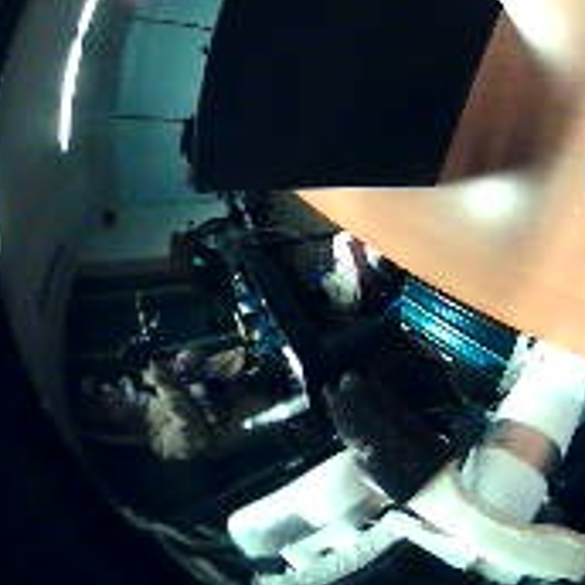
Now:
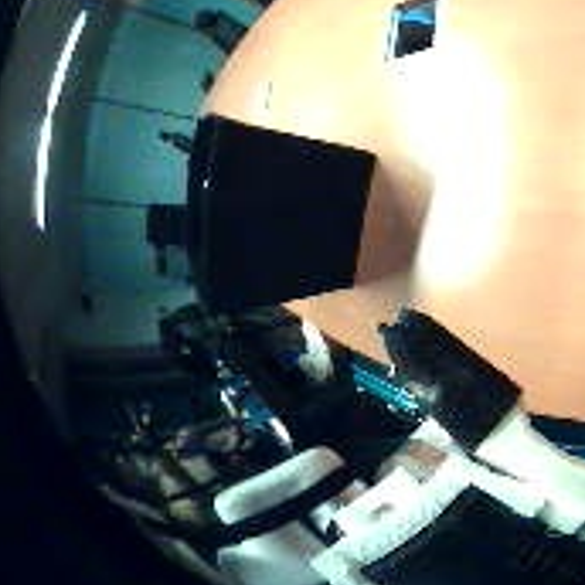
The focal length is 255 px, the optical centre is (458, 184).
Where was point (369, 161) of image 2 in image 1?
[491, 12]
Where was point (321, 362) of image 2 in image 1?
[348, 284]
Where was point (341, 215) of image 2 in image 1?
[444, 70]
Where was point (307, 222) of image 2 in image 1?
[399, 59]
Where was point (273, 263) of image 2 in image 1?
[332, 112]
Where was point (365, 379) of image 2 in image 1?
[417, 314]
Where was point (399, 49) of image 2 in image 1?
out of view
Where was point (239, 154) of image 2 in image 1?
out of view
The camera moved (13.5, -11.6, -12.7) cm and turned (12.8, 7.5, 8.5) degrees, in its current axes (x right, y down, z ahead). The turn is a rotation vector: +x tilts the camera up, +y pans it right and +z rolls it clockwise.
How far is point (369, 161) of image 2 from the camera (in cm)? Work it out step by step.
Same point in image 1: (491, 12)
Lens distortion: too large to triangulate
Estimated depth ≈ 45.4 cm
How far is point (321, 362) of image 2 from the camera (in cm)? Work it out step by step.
Same point in image 1: (348, 284)
Lens distortion: too large to triangulate
Estimated depth ≈ 110.9 cm
